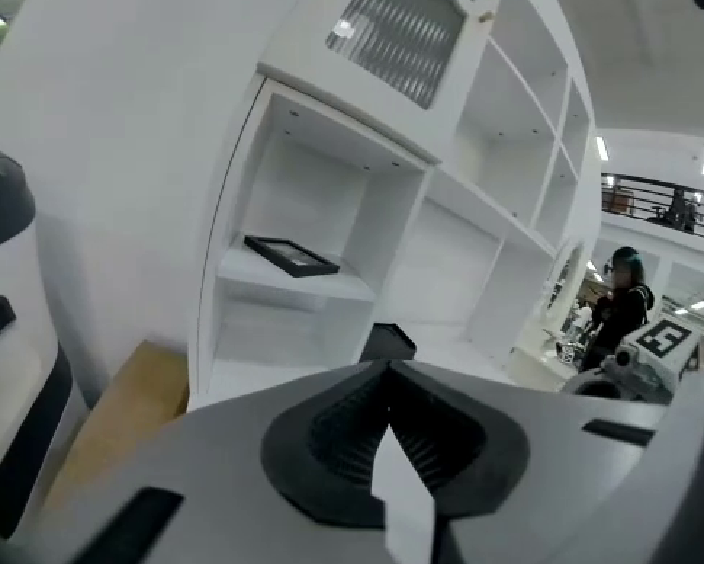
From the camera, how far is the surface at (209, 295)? 0.281 m
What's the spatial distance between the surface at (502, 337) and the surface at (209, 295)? 0.929 m
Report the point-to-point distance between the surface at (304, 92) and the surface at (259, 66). 0.062 m
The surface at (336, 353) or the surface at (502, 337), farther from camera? the surface at (502, 337)
